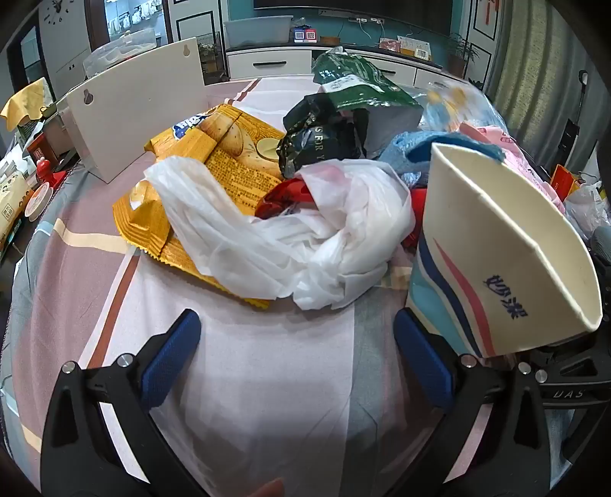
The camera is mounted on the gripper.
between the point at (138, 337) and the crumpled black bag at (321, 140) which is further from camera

The crumpled black bag at (321, 140).

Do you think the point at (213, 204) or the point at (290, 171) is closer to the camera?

The point at (213, 204).

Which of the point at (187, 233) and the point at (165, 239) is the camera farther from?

The point at (165, 239).

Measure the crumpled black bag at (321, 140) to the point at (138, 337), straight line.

16 centimeters.

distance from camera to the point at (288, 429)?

8 centimeters.

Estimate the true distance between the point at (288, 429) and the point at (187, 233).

9 centimeters.

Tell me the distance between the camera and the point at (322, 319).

12 centimeters.

